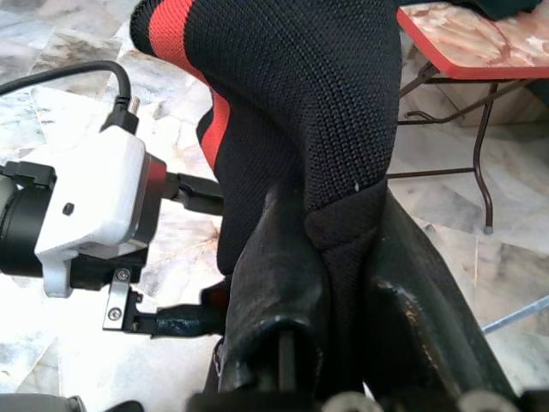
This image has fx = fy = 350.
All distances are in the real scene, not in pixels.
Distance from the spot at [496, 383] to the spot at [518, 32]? 0.714 m
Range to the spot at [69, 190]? 0.136 m
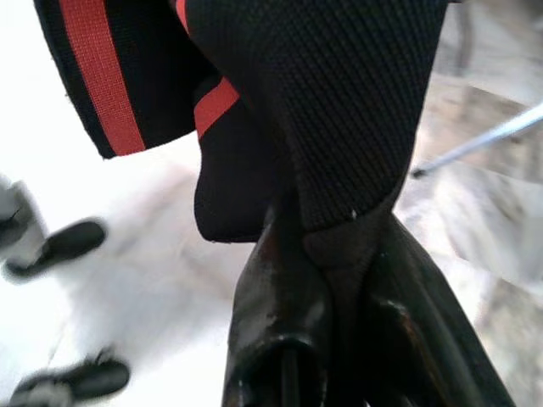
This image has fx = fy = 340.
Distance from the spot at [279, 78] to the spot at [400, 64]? 0.019 m
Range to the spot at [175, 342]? 0.708 m
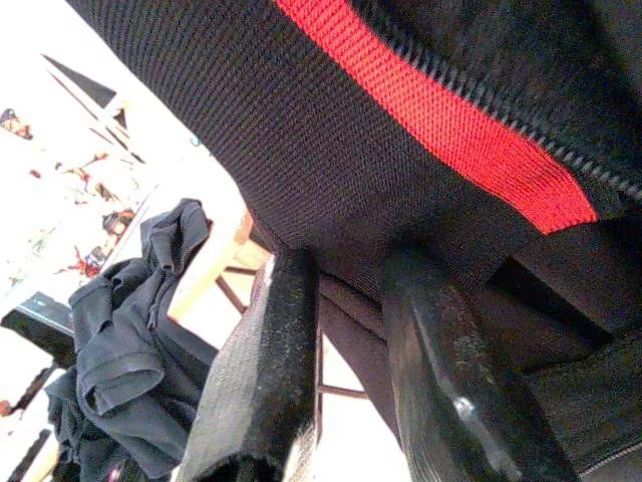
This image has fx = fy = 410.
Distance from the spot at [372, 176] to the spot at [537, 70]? 0.032 m
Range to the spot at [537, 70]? 0.061 m
